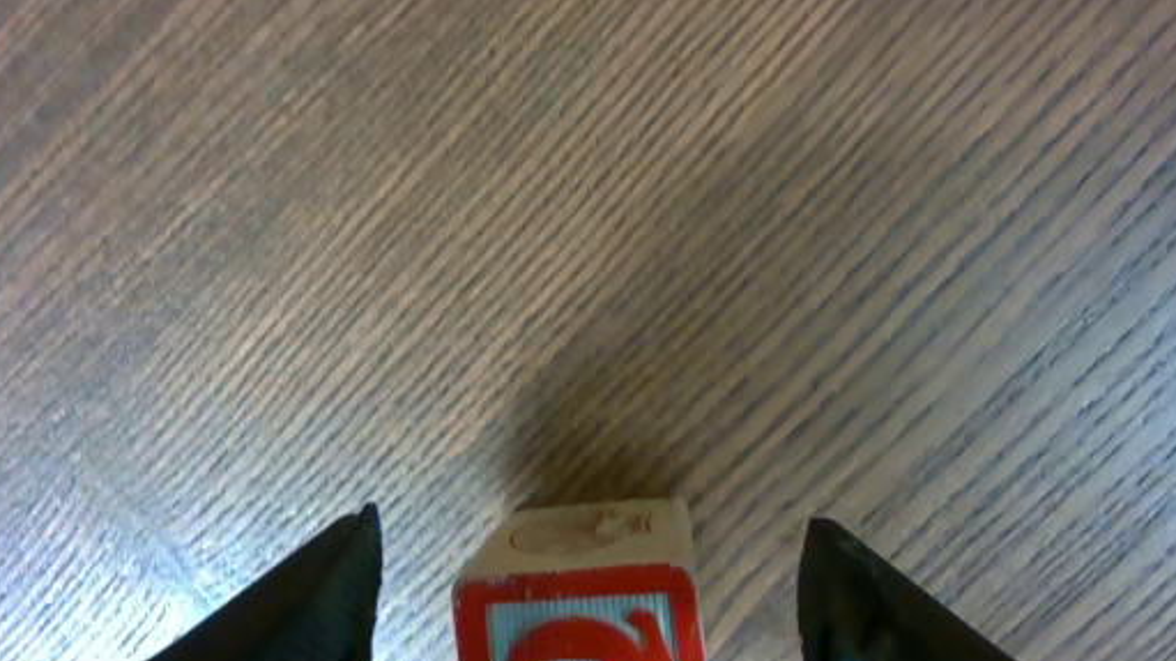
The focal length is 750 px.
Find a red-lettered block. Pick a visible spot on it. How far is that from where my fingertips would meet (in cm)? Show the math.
Where the fingertips would meet: pixel (587, 554), depth ≈ 9.5 cm
Red-lettered block: pixel (578, 625), depth ≈ 8.9 cm
Forward = object depth - fingertip depth = 8.9 - 9.5 = -0.6 cm
Right of the fingertips ≈ -0.1 cm
Down from the fingertips ≈ 0.6 cm
Distance = √(forward² + right² + down²) = √((-0.6)² + (-0.1)² + 0.6²) = 0.9 cm
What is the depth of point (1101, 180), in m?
0.114
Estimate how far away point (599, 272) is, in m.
0.121
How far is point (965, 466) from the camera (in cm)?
11.4
